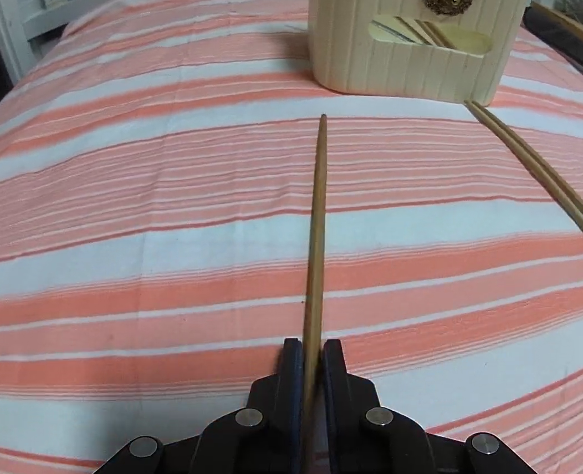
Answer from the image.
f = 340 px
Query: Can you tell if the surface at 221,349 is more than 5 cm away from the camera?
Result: Yes
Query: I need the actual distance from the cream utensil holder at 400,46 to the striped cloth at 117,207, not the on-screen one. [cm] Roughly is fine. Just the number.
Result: 21
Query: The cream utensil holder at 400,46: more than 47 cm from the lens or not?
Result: No
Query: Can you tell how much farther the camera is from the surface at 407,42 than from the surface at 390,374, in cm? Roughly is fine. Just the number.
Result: 9
